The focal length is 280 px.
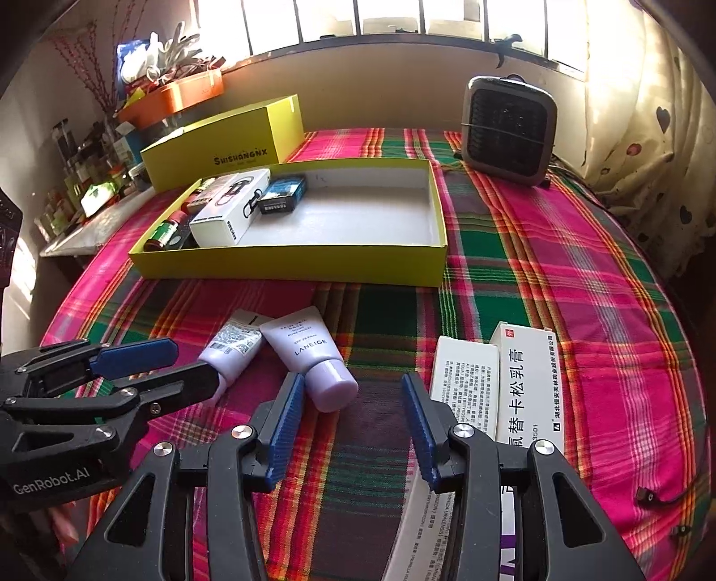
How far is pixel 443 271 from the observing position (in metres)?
0.17

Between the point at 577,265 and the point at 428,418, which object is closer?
the point at 428,418

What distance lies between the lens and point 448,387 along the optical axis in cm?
11.3

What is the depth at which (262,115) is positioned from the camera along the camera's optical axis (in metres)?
0.29

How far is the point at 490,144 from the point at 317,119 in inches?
18.04

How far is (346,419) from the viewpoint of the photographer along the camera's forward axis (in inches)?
5.09

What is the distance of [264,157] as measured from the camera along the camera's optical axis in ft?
1.11

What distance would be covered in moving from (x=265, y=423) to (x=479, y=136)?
35.3 cm

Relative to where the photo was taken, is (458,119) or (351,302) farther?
(458,119)

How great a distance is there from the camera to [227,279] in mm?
202

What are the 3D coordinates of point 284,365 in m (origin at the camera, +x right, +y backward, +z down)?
(-0.041, -0.151, 0.033)

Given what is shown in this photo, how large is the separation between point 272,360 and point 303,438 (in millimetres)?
50

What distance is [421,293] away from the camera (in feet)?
0.58

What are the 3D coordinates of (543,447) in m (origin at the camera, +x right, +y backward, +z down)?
(0.057, -0.062, 0.043)

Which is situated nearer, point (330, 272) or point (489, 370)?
point (489, 370)

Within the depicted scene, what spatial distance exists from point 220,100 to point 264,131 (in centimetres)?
43.7

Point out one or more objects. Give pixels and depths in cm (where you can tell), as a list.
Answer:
- orange basket (179, 94)
- cluttered side shelf (67, 201)
- small grey heater (510, 130): 23.4 cm
- LANEIGE tube (309, 347): 13.4 cm

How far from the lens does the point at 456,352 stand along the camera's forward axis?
12.3 centimetres
